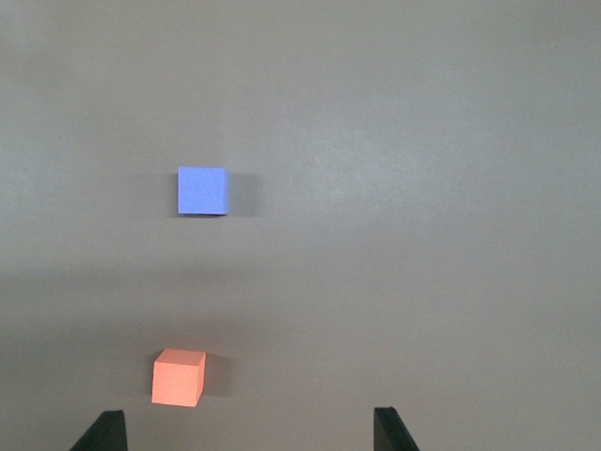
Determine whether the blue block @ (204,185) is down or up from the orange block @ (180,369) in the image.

up

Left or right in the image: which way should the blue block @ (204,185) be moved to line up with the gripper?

right

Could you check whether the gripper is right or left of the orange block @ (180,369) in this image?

right

